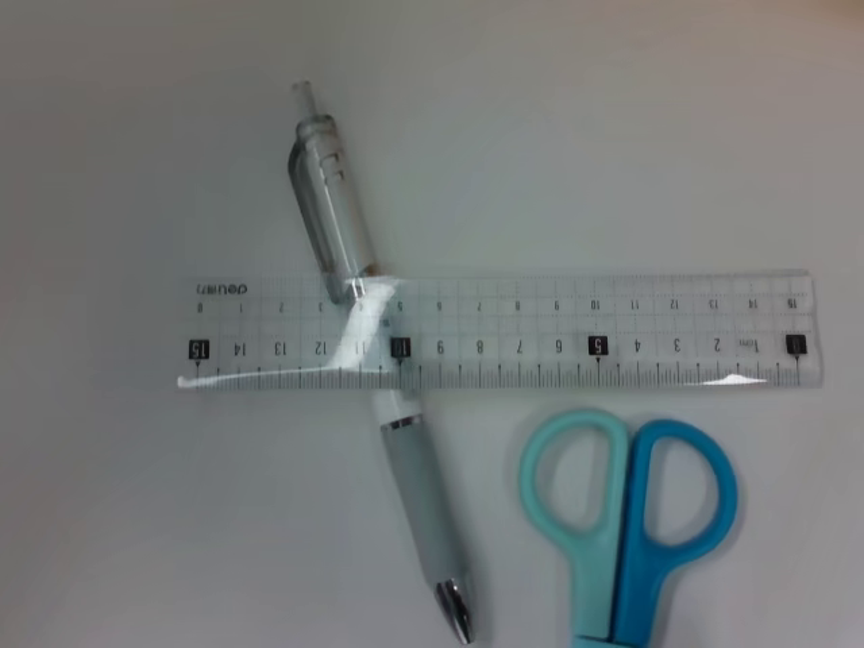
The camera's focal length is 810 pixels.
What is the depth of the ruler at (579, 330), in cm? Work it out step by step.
Real size ≈ 16.4 cm
Edge pixels: (181, 334), (815, 329)
Size in the image = sqrt((815 - 181)^2 + (334 - 329)^2) = 634 px
Depth = focal length * real size / size in the image = 810 * 16.4 / 634 = 21.0 cm
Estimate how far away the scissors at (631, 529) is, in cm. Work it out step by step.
Real size ≈ 4.6 cm
Edge pixels: (539, 529), (728, 529)
Size in the image = 728 - 539 = 189 px
Depth = focal length * real size / size in the image = 810 * 4.6 / 189 = 19.7 cm
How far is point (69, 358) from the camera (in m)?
0.219
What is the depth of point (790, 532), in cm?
20.2
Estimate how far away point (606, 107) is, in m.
0.221
